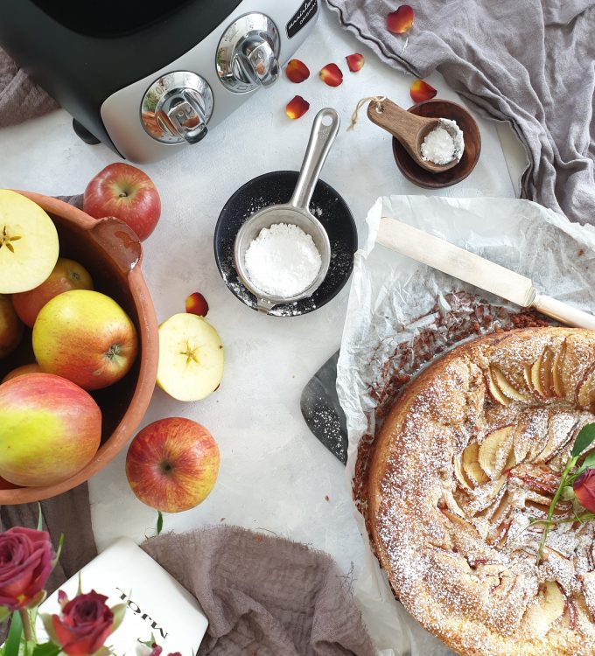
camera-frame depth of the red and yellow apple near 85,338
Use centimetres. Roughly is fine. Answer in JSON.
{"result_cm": 71}
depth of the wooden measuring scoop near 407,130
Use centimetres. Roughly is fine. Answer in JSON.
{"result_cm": 83}
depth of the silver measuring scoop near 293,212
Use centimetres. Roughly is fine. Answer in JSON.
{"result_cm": 83}
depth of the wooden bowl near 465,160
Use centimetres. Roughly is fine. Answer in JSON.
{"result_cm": 85}
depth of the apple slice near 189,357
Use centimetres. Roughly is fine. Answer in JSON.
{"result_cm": 82}
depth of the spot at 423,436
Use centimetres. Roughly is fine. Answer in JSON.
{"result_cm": 77}
